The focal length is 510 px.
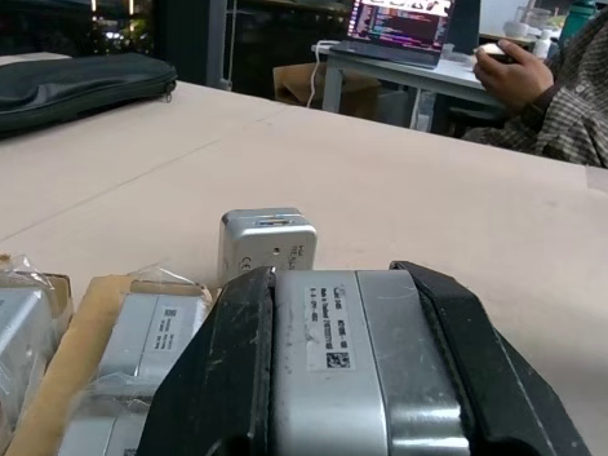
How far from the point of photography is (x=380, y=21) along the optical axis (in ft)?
4.567

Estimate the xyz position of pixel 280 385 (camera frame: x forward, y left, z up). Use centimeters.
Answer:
(6.2, 0.3, -2.0)

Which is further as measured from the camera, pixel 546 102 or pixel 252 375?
pixel 546 102

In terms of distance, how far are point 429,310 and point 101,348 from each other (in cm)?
10.8

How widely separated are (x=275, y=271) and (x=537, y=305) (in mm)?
217

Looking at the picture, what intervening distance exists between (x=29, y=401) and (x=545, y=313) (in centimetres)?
23.0

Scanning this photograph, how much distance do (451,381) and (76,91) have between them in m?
0.444

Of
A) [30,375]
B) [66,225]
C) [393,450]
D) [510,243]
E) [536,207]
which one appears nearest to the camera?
[393,450]

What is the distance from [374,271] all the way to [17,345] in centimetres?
10.2

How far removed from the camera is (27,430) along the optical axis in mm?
116

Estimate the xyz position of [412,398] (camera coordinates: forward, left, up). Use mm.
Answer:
(60, -13, -20)

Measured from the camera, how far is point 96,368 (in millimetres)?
137

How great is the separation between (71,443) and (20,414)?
0.026 m

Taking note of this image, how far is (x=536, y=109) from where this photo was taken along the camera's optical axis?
803 mm

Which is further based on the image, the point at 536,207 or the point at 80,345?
the point at 536,207

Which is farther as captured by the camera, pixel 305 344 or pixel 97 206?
pixel 97 206

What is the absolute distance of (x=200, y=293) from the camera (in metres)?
0.158

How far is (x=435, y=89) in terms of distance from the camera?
122.1 centimetres

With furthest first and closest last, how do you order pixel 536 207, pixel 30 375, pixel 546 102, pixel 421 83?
1. pixel 421 83
2. pixel 546 102
3. pixel 536 207
4. pixel 30 375

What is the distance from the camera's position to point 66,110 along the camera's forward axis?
0.417m

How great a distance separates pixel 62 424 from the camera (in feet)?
0.390

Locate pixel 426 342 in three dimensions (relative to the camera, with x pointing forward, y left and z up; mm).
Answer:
(68, -16, -15)

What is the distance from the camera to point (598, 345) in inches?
9.27
